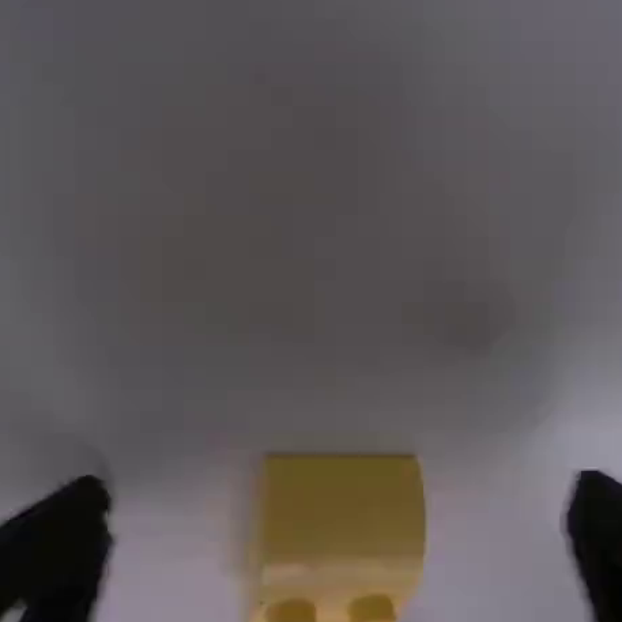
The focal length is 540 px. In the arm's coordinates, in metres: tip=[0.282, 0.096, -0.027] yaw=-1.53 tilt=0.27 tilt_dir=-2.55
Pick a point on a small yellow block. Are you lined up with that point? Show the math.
Small yellow block: at (339, 527)
Going straight down, the gripper lands at: (334, 460)
Offset right in the image ≈ 0.000 m
Offset up in the image ≈ -0.009 m
Image right, in the arm's axes = (cos(yaw), sin(yaw)) = (cos(-1.53), sin(-1.53)) = (0.041, -0.999)
Image up, in the arm's axes = (-sin(yaw), cos(yaw)) = (0.999, 0.041)
Move = offset right · image right + offset up · image up = 0.000 · (0.041, -0.999) + (-0.009) · (0.999, 0.041) = (-0.009, 0.000) m
Goal = tip + move = (0.282, 0.096) + (-0.009, 0.000) = (0.273, 0.096) m
Length of the move = √((-0.009)² + 0.000²) = 0.009 m
Lined up (within 0.02 m)? 0.009 < 0.02, so yes
